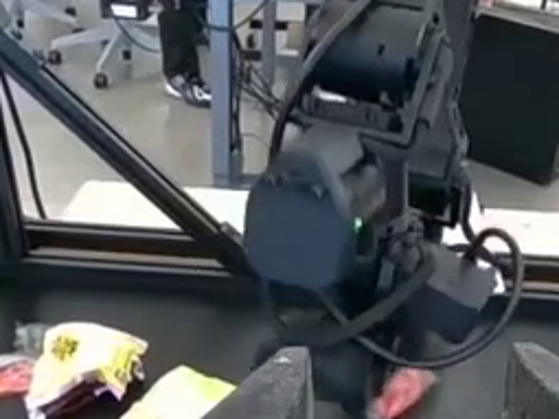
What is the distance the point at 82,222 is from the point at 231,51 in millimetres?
1279

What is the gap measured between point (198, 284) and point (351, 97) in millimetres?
287

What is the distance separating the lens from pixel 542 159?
8.543 ft

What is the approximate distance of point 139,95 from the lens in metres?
3.156

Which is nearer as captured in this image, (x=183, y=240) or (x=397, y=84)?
(x=397, y=84)

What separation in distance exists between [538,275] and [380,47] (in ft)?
1.181

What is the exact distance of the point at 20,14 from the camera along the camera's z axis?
377.0 cm

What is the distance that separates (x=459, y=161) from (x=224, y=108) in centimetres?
145.4

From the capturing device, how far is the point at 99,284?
637 millimetres

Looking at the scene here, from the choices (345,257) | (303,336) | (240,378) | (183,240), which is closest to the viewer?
(345,257)

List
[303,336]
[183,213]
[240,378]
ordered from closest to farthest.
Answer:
[303,336]
[240,378]
[183,213]

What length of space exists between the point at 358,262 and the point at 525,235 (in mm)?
407

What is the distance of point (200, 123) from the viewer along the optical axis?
2.866 m

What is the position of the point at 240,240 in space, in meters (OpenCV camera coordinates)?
(-0.033, 0.027, 0.622)

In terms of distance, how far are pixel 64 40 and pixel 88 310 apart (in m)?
3.209

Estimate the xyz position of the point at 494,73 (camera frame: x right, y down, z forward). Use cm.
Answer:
(80.0, -50.3, 263.6)

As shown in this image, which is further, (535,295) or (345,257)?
(535,295)

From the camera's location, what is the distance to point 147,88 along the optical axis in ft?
10.534

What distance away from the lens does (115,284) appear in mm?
636

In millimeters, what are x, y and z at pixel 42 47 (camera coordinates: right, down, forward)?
(-1134, -777, 3609)

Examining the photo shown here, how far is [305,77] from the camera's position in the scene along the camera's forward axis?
1.316 ft

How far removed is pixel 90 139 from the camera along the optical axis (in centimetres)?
57.9
